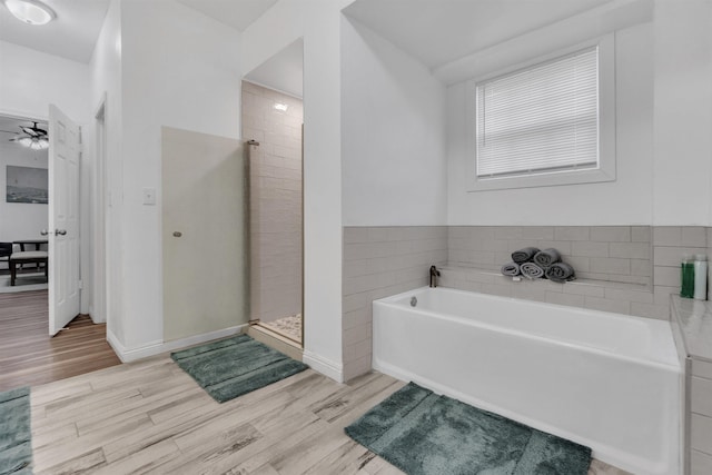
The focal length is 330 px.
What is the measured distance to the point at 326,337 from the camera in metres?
2.32

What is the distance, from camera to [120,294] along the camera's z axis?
256 centimetres

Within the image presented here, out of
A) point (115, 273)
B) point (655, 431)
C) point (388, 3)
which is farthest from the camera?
point (115, 273)

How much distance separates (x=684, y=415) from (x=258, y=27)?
11.9 feet

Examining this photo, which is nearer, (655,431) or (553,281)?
(655,431)

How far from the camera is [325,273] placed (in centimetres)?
232

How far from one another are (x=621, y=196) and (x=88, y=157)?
5076 mm

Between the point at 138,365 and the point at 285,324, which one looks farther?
the point at 285,324

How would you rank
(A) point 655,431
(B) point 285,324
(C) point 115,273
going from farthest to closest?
(B) point 285,324, (C) point 115,273, (A) point 655,431

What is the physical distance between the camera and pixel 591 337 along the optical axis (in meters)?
2.16

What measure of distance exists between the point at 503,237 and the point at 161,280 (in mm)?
2876

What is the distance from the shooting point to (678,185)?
1831 mm

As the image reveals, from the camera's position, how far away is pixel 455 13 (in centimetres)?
224

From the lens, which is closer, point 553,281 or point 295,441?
point 295,441

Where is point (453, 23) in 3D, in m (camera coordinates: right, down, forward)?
(0.69, -1.52, 2.35)

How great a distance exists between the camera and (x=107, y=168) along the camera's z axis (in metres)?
2.88

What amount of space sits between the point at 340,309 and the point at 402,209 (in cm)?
96

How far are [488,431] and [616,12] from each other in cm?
265

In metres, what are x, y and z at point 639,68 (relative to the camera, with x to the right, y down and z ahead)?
(1.92, -1.15, 2.23)

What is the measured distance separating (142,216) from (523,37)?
10.5ft

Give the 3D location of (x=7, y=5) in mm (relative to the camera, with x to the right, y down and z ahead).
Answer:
(-2805, -1870, 2652)

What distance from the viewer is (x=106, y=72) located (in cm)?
290

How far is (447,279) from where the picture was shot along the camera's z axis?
9.51 ft
